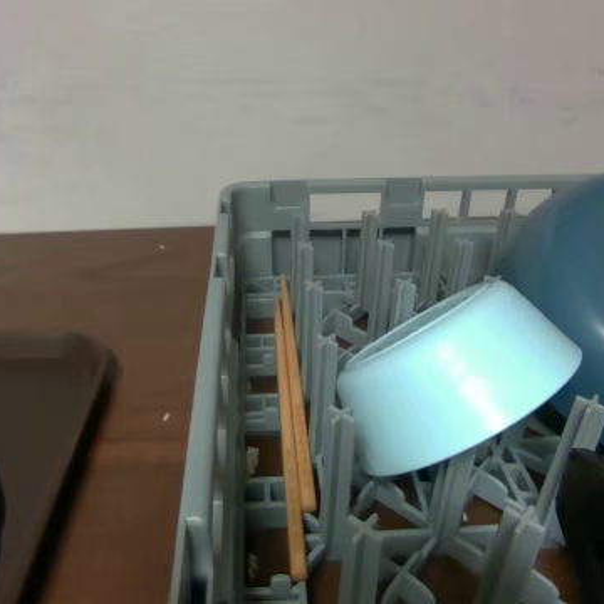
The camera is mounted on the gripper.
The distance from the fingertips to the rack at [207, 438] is 11 centimetres.
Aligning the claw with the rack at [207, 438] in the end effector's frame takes 3 centimetres left and 6 centimetres down.
